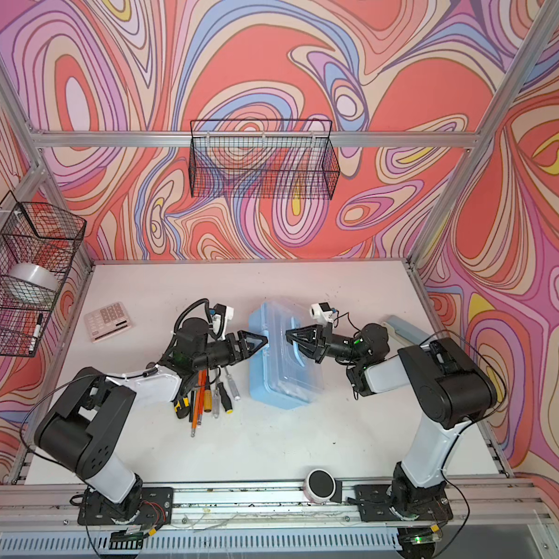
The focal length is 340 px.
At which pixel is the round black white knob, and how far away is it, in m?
(319, 485), 0.728 m
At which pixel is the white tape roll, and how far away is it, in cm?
(35, 286), 71.3 cm
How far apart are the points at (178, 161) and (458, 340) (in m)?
0.992
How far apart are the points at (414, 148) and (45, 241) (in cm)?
110.6
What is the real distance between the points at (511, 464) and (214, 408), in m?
0.751
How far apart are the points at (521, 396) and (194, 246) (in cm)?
100.9
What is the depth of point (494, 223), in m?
0.890
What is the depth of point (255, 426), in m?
0.866
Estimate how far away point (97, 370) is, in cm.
51.8
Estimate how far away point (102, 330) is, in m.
1.018
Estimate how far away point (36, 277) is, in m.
0.750
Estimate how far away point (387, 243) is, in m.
1.246
